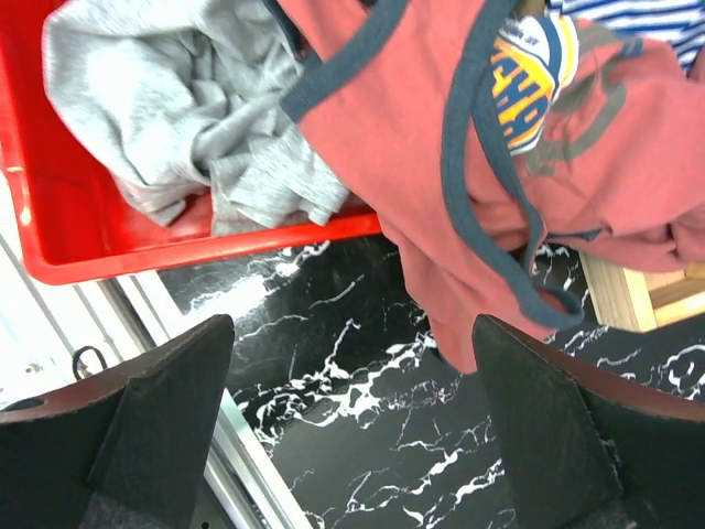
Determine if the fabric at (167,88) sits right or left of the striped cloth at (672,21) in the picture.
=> Left.
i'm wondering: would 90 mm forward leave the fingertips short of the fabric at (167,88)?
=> Yes.
